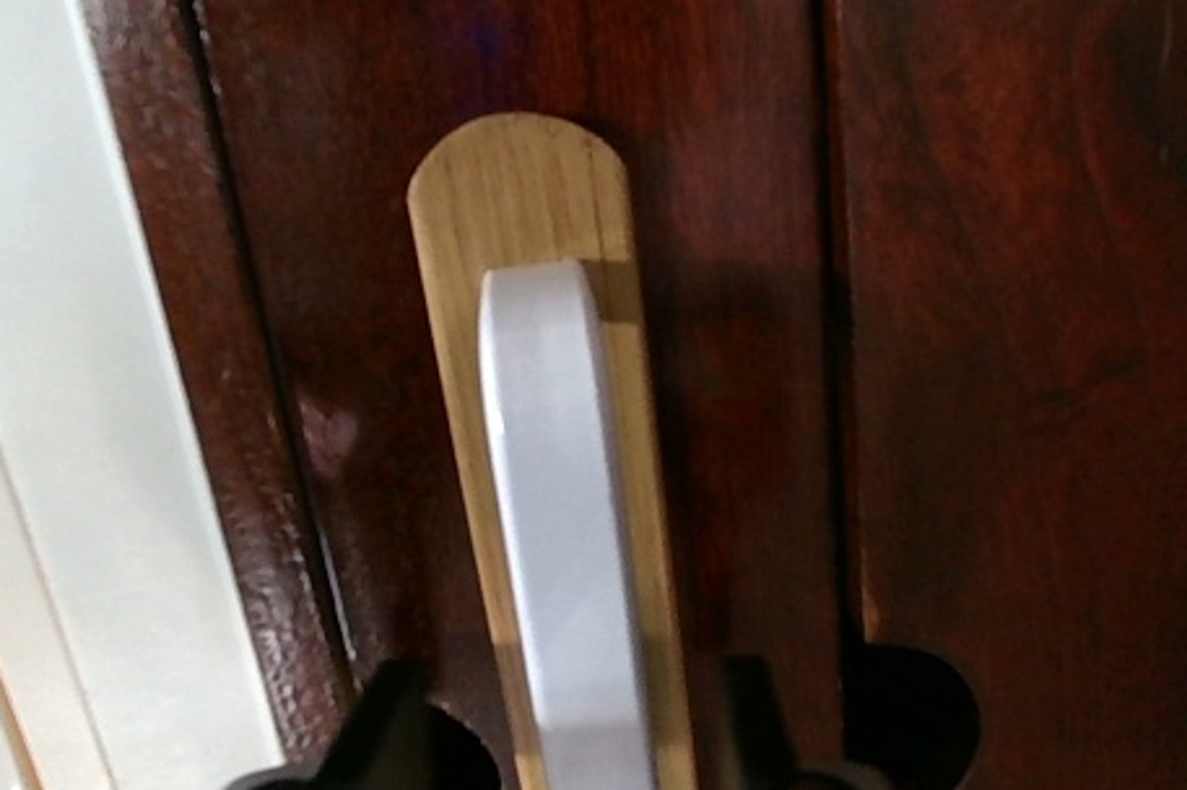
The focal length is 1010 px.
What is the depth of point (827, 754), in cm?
17.0
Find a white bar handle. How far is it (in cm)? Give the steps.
Pixel: (562, 552)
Edge pixels: (519, 613), (632, 599)
Size in pixels = sqrt((632 - 519)**2 + (613 - 599)**2) = 114 px
Real size ~ 1.4 cm
Distance from the camera = focal length * real size / size in pixels = 1010 * 1.4 / 114 = 12.4 cm
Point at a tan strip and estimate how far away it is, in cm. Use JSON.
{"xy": [518, 203], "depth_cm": 13.4}
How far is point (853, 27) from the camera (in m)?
0.131
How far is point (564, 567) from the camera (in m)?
0.119
